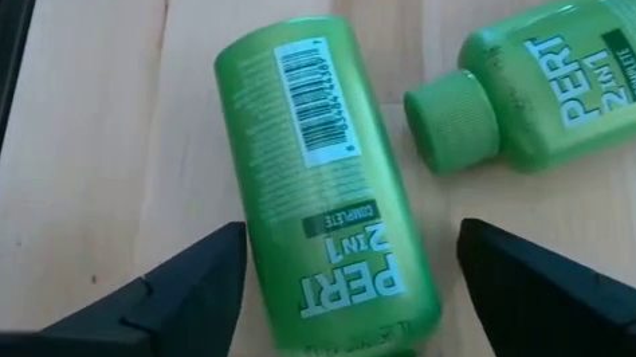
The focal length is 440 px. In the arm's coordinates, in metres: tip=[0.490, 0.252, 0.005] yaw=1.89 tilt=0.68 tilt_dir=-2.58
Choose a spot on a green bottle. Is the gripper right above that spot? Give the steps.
Green bottle: at (352, 302)
Where the gripper would land: (362, 234)
Error right in the picture ≈ 0.000 m
Error up in the picture ≈ -0.017 m
Picture right, in the arm's axes = (cos(yaw), sin(yaw)) = (cos(1.89), sin(1.89)) = (-0.314, 0.949)
Picture up, in the arm's axes = (-sin(yaw), cos(yaw)) = (-0.949, -0.314)
Move = error right × picture right + error up × picture up = 0.000 × (-0.314, 0.949) + (-0.017) × (-0.949, -0.314) = (0.016, 0.005) m
Goal = tip + move = (0.490, 0.252) + (0.016, 0.005) = (0.506, 0.257) m
Length of the move = √(0.016² + 0.005²) = 0.017 m
Lined up (within 0.02 m)? 0.017 < 0.02, so yes
